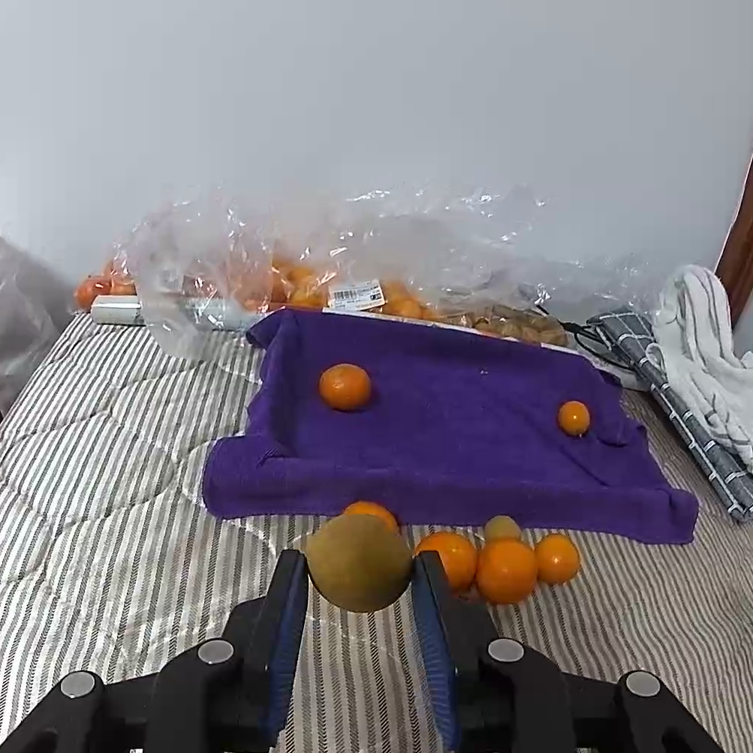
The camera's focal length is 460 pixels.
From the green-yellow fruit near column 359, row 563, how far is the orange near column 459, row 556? ~6.5 inches.
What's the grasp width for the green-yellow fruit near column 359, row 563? ~1.1 inches.
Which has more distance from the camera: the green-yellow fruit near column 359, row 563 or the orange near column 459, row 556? The orange.
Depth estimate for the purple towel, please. ~14.9 inches.
